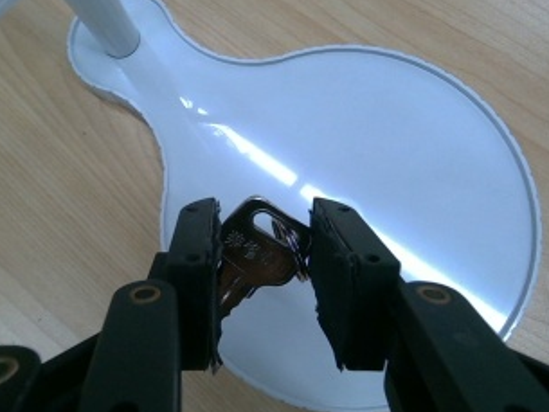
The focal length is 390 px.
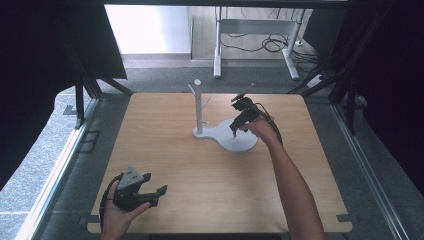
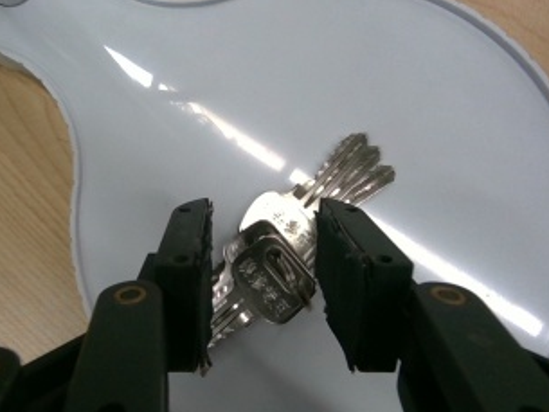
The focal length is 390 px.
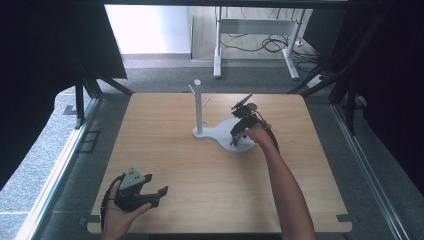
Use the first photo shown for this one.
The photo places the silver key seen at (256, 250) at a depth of 4 inches.
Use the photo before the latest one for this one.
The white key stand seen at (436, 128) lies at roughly 5 inches from the camera.
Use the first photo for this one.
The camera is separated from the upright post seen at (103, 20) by 7 inches.
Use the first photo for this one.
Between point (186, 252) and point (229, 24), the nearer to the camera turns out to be point (186, 252).
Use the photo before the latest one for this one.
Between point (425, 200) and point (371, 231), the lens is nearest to point (371, 231).
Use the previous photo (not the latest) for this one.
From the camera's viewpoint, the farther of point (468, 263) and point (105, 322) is point (468, 263).
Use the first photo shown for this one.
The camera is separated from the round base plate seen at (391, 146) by 7 inches.
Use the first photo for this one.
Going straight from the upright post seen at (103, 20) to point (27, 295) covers 6 inches.
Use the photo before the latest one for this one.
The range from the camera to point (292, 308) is 4 inches.
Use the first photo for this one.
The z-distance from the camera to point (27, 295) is 8 inches.
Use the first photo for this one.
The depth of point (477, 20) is 8 inches.
